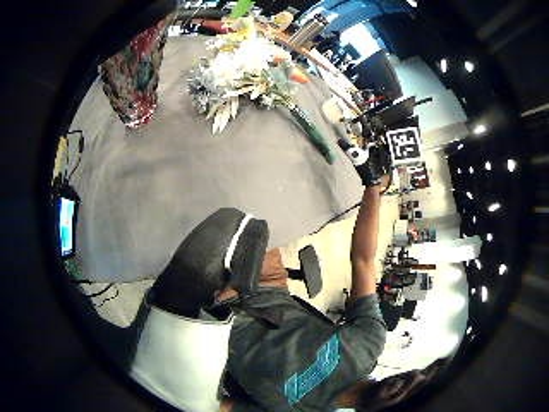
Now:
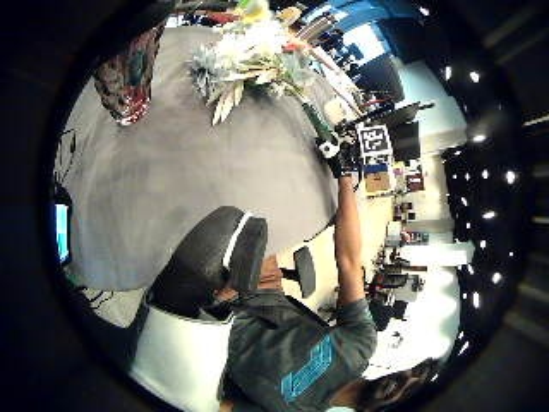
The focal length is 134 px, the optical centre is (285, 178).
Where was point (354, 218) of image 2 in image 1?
moved
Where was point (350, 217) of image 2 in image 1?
moved
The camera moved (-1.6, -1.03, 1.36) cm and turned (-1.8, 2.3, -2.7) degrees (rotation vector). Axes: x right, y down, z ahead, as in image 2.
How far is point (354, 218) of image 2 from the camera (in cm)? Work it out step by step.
In image 1: it moved, so can't triangulate
Depth by eye ≈ 32.4 cm
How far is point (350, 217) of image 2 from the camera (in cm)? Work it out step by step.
In image 1: it moved, so can't triangulate
Depth by eye ≈ 32.6 cm
